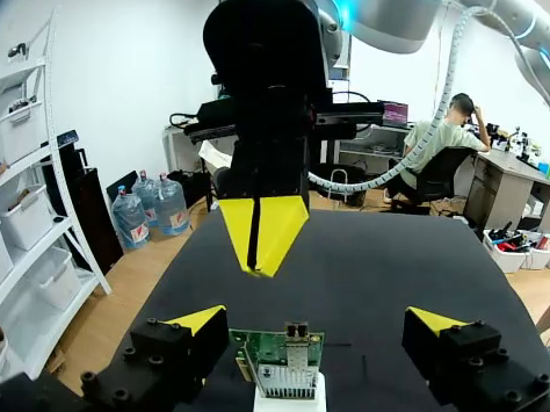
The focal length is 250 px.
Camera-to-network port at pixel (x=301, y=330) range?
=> 14.2 centimetres
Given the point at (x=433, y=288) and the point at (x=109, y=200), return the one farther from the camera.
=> The point at (x=109, y=200)
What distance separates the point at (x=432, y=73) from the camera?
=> 209.6 centimetres
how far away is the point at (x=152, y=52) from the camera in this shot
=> 196.8 centimetres
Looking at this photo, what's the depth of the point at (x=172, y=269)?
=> 42.0 centimetres
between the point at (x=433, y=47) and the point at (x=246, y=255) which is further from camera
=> The point at (x=433, y=47)
